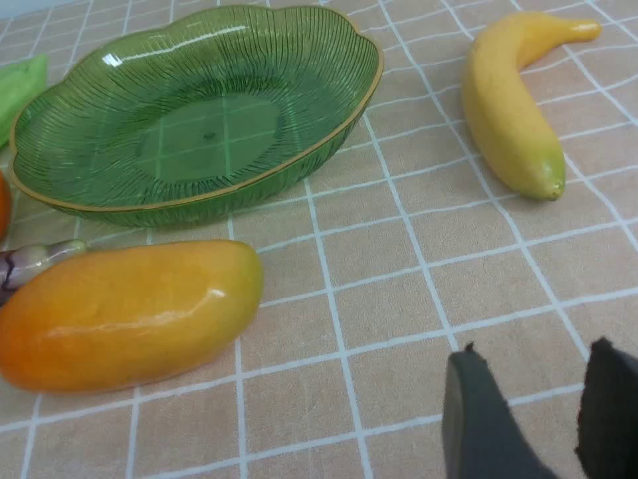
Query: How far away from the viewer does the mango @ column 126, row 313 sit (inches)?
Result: Depth: 9.7 inches.
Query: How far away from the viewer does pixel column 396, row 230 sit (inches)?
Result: Depth: 12.9 inches.
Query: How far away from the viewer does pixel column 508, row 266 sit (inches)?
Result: Depth: 11.6 inches.
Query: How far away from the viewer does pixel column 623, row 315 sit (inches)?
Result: Depth: 10.4 inches.
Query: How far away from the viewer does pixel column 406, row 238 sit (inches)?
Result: Depth: 12.6 inches.
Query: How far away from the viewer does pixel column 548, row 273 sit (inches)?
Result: Depth: 11.3 inches.
